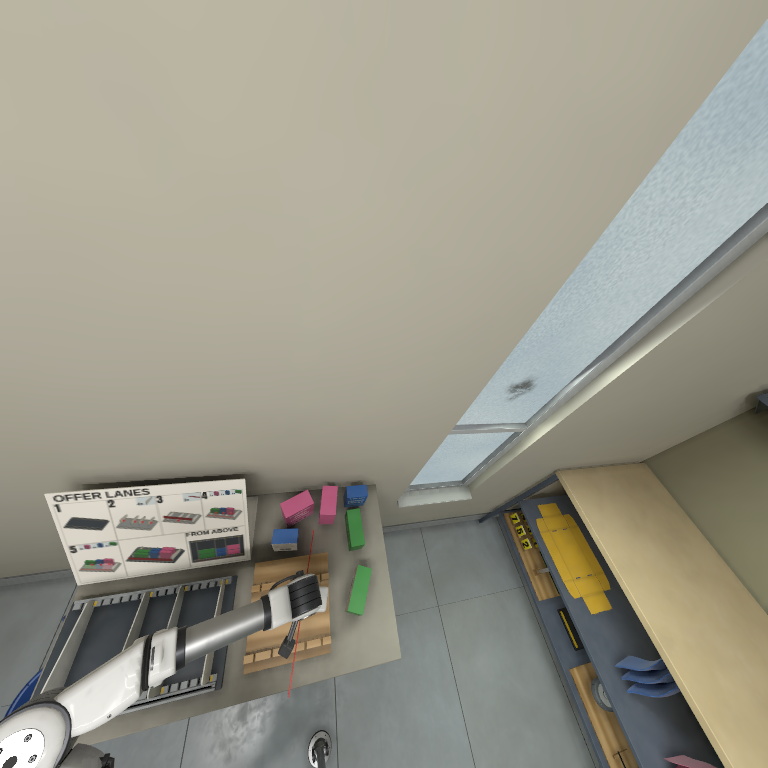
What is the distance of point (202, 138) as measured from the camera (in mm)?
267

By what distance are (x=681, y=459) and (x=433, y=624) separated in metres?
1.551

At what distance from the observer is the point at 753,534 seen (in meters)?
1.142

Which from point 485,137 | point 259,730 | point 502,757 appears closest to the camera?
point 485,137

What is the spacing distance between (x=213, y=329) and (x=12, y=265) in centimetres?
20.8

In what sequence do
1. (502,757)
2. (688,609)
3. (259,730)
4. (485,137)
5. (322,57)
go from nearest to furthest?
(322,57), (485,137), (688,609), (259,730), (502,757)

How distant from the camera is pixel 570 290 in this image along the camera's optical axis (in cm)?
57.1

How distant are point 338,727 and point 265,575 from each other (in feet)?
3.385

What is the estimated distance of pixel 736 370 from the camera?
852mm

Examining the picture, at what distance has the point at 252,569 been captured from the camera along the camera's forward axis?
0.831 m

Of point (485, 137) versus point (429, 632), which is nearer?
point (485, 137)

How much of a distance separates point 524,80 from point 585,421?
0.993 metres

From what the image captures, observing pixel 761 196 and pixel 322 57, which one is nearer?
pixel 322 57

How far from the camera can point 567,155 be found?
330 millimetres

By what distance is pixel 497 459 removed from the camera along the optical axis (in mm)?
1220

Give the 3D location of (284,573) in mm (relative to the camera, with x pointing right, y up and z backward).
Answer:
(-304, -580, -835)

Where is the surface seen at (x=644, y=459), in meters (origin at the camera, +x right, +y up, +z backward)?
(1.433, -0.415, -1.502)

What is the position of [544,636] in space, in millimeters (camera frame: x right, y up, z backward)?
(935, -1471, -1591)

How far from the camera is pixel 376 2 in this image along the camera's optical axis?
224 mm

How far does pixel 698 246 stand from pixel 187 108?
852 mm

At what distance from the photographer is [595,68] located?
0.905 ft

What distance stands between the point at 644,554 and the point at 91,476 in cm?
195.2

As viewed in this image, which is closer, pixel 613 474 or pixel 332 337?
pixel 332 337
